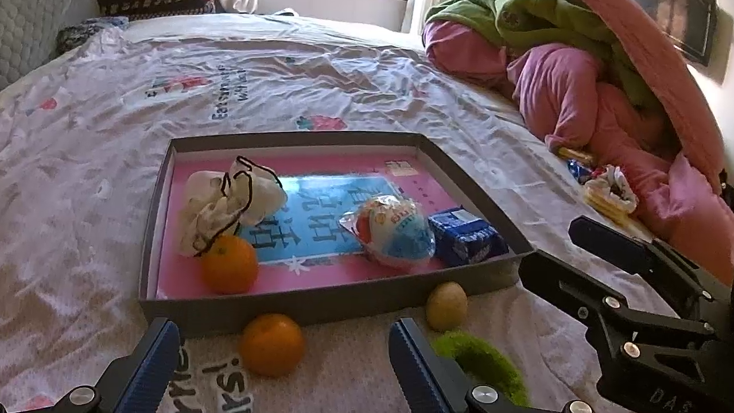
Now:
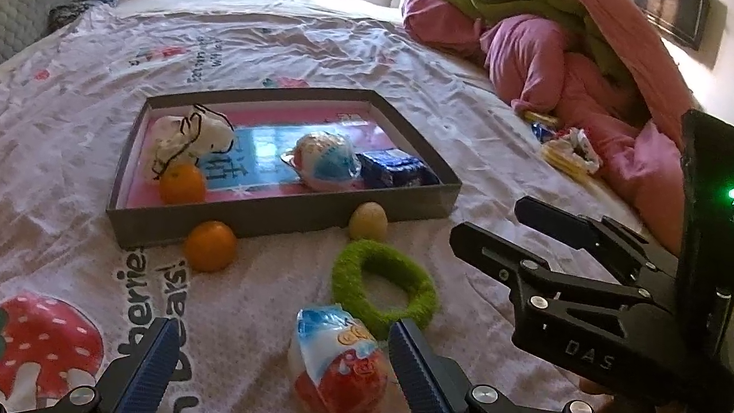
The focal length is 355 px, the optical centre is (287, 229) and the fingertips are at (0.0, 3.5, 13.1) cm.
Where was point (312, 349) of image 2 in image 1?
out of view
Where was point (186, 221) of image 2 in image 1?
[239, 313]
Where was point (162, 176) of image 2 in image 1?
[205, 254]
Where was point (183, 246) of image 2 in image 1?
[236, 341]
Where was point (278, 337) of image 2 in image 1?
out of view
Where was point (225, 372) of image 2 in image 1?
out of view
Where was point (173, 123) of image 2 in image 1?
[211, 180]
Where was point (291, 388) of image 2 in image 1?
out of view
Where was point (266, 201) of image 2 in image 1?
[336, 289]
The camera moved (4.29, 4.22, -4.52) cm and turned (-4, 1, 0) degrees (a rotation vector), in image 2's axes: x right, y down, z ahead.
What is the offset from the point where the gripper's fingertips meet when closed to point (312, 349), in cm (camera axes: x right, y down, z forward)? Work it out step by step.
Same point in image 1: out of view, so can't triangulate
Depth by eye ≈ 16.5 cm
Right of the camera ≈ 1.2 cm
Down from the camera ≈ 5.8 cm
Offset = (right, down, depth) - fingertips = (1.2, 5.8, 16.5) - (0.0, 3.5, 13.1) = (1.2, 2.3, 3.4) cm
Is that point where the fingertips would close? no
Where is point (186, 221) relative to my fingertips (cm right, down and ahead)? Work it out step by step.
Same point in image 1: (239, 313)
Lens distortion: small
With the camera's turn undone = (239, 313) rotated by (4, -1, 0) degrees = (233, 287)
Shift in y = 287 - 221 = 66 px
Pixels from centre = 287 - 229 = 58 px
Depth = (focal length · move down - pixels from centre · move ahead) / shift = (355 · 4.22 - 58 · (-4.52)) / 66 = (1498.1 - (-262.16)) / 66 = 1760.26 / 66 = 26.7 cm
Right of the camera ≈ -7.8 cm
Down from the camera ≈ -0.7 cm
Offset = (right, down, depth) - fingertips = (-7.8, -0.7, 26.7) - (0.0, 3.5, 13.1) = (-7.8, -4.2, 13.6) cm
Is that point where the fingertips would close? no
